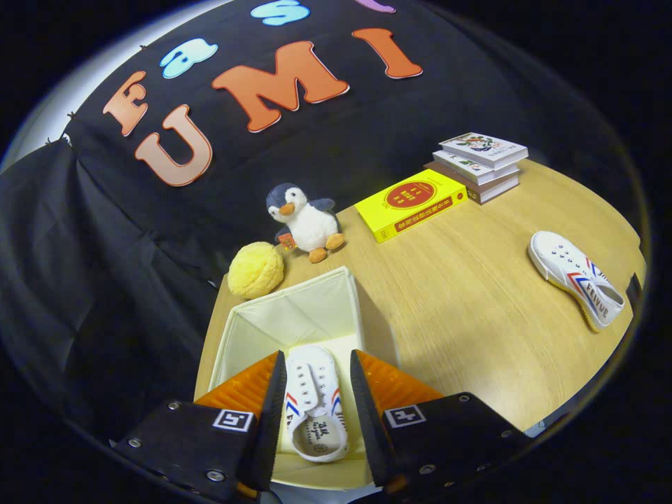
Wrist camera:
**what depth is the table at x=460, y=315 at
Report lengths in inches. Answer in a sentence.**
The range from the camera to the table at x=460, y=315 is 12.1 inches.

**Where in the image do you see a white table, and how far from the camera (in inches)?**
There isn't a white table in this view.

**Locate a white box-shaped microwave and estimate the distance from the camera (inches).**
I can't find the white box-shaped microwave in this picture.

**open storage box visible? Reply YES or NO.**
YES

